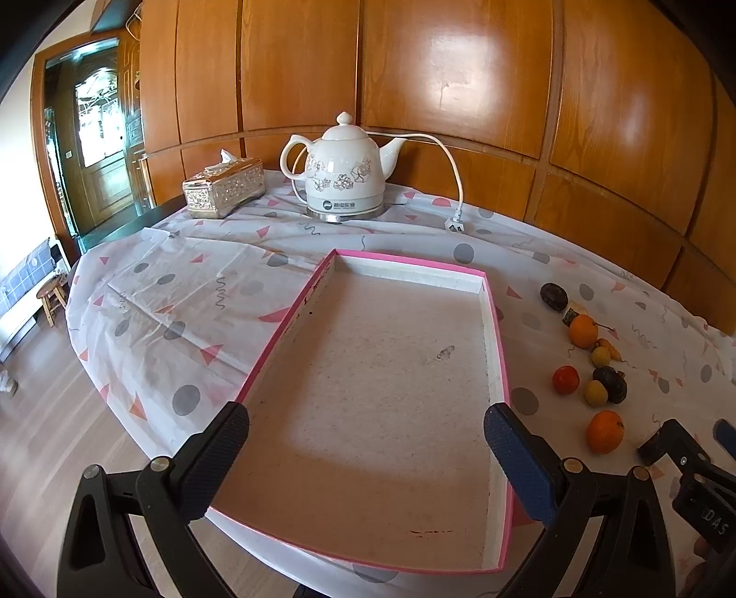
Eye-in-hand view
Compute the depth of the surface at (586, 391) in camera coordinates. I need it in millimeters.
Its depth is about 217 millimeters.
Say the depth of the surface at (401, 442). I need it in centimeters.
Around 19.1 centimeters.
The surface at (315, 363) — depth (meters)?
0.245 meters.
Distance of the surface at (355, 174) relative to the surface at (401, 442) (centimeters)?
I get 41.5 centimeters.
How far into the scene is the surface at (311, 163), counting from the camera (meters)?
Approximately 0.442 meters.
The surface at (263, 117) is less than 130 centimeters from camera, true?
Yes
